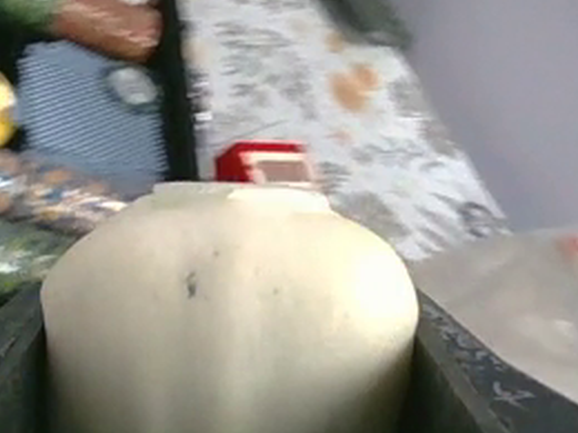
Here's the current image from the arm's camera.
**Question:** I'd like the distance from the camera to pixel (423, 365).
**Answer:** 11.8 cm

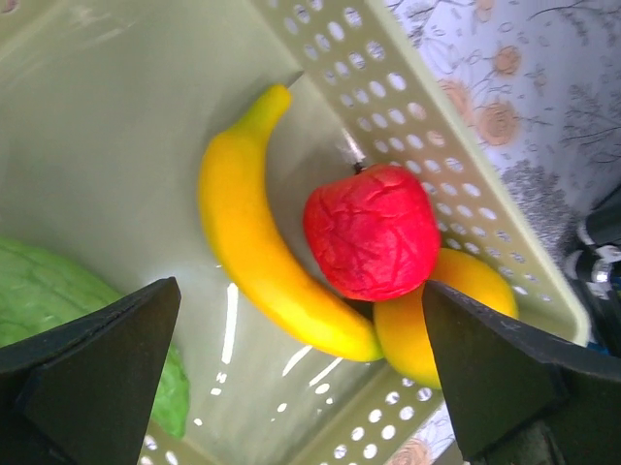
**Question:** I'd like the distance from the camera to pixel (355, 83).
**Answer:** 19.4 cm

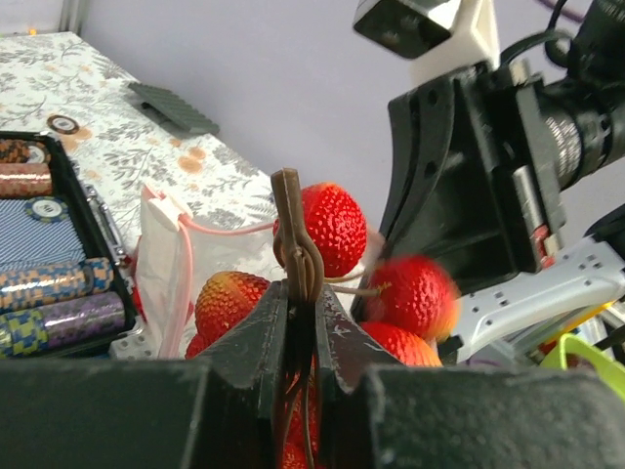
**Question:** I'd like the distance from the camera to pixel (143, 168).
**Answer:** 61.3 cm

